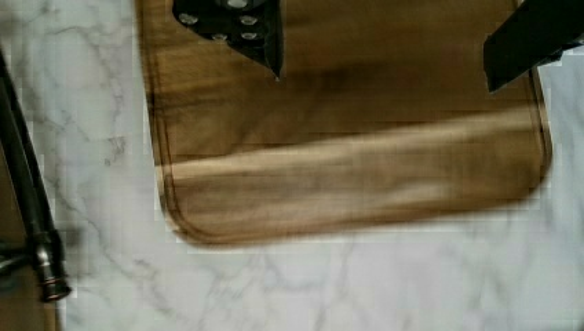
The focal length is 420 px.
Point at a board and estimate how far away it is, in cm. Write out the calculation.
Position in the image: (373, 141)
Edges: (150, 126), (538, 83)
Span in the image = √((538 - 150)² + (126 - 83)²) = 390 px
True span ≈ 38.9 cm
Depth = focal length × true span / span in the image = 420 × 38.9 / 390 = 41.9 cm
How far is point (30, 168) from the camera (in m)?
0.354
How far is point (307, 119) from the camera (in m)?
0.422
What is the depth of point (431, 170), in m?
0.418
